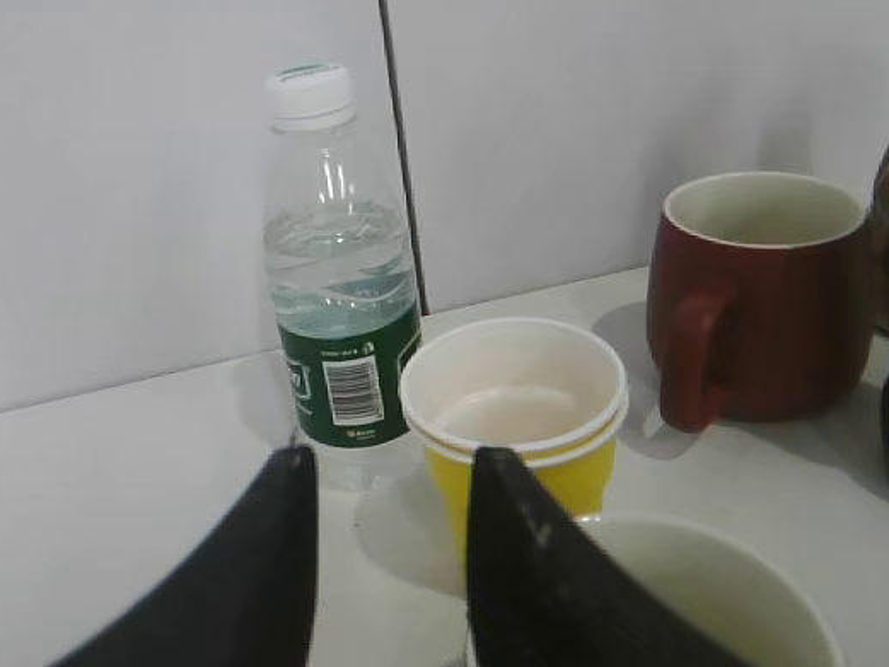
[request] How far does the handle at pixel (690, 398) sit to either side of the jaws?
[reply] right: 4.7 in
[request] How far to the side of the end effector does the red mug at pixel (758, 294) lie?
[reply] right: 5.7 in
[request] Along the approach vector, what's the offset from the TCP to the red mug at pixel (758, 294)?
[reply] around 8.0 in
